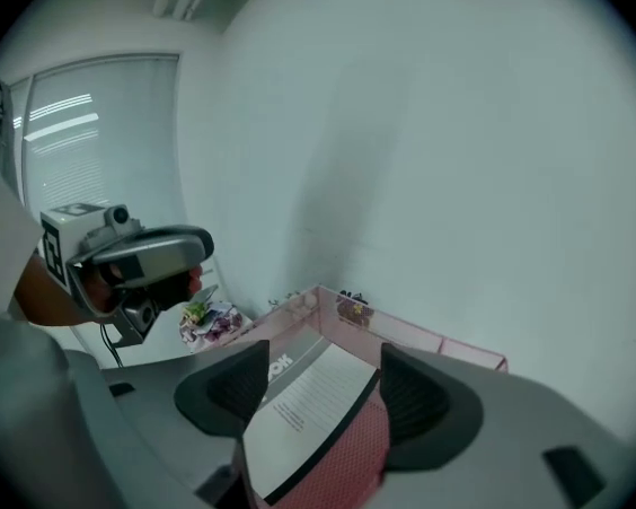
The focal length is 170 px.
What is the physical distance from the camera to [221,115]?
0.663 metres

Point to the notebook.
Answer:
[306, 406]

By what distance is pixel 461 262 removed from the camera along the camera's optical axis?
329 millimetres

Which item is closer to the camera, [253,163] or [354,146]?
[354,146]

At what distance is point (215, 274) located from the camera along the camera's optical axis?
1.089 meters

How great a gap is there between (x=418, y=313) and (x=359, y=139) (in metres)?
0.511

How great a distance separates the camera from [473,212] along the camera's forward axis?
0.936ft

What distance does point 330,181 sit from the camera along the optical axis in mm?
490

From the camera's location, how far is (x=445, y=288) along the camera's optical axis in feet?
1.212

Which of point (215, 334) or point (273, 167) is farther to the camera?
point (215, 334)

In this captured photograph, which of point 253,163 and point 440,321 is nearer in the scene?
point 440,321

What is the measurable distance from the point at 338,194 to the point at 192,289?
1.439ft

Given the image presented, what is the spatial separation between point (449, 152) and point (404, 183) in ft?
0.408

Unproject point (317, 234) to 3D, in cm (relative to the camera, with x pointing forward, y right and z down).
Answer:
(57.4, -0.2, -6.9)

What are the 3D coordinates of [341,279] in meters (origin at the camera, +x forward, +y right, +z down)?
(0.558, 0.077, 0.083)

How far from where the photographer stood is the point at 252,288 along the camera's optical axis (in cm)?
92.6

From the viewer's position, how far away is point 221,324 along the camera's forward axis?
33.00 inches

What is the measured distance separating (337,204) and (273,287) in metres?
0.514
